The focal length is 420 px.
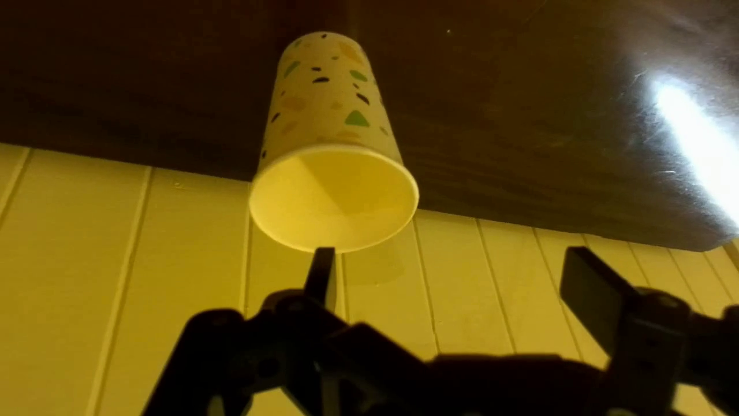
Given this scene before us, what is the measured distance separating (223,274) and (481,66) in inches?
9.73

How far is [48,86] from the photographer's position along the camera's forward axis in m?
0.267

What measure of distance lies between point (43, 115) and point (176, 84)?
95 millimetres

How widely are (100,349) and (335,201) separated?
0.613 feet

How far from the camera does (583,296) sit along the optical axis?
0.137 m

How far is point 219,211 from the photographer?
35.6cm

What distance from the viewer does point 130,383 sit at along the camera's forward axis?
279 mm

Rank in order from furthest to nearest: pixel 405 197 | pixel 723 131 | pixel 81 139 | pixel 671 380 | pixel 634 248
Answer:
pixel 634 248 > pixel 723 131 > pixel 81 139 > pixel 405 197 > pixel 671 380

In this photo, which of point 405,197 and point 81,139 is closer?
point 405,197

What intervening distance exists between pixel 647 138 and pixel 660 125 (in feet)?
0.053

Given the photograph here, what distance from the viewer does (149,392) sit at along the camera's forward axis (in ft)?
0.924

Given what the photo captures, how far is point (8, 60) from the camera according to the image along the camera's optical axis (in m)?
0.250

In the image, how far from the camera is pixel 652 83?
320 mm

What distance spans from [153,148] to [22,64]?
9.0cm

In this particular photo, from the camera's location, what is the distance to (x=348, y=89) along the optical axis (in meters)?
0.219

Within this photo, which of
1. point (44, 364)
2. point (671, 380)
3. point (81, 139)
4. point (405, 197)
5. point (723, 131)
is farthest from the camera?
point (723, 131)

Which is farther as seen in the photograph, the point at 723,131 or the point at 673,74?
the point at 723,131

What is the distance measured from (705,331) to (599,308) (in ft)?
0.084

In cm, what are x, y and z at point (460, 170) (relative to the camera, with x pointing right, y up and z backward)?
(7.9, 3.6, -38.1)

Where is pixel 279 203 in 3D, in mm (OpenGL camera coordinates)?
(-51, 4, -230)

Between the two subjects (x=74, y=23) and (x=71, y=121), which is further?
(x=71, y=121)

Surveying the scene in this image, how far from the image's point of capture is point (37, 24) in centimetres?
23.3

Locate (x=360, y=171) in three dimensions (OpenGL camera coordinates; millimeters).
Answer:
(-7, 23, -247)
